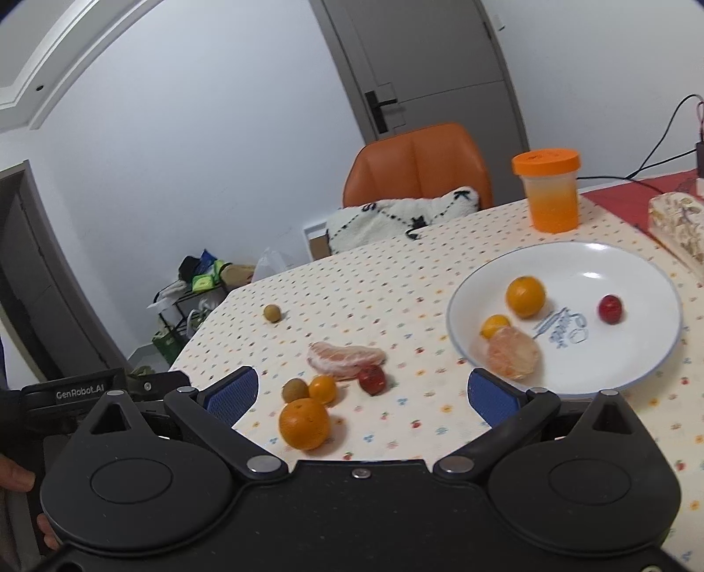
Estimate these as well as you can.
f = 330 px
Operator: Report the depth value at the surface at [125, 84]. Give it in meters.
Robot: Roughly 1.390 m
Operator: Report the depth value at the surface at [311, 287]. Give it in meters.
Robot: Roughly 0.525 m
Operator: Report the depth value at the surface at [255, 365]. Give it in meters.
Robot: Roughly 0.378 m
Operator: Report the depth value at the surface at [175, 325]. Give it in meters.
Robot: Roughly 2.063 m
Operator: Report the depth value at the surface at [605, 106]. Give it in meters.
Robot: Roughly 0.761 m
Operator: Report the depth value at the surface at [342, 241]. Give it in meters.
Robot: Roughly 0.971 m
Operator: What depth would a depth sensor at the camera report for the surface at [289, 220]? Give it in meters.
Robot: Roughly 1.839 m
